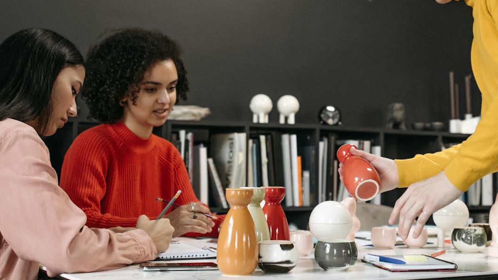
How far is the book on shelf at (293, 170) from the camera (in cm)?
386.7
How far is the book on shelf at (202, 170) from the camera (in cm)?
363.3
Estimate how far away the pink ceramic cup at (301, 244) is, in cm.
204.1
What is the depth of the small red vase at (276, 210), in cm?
199.8
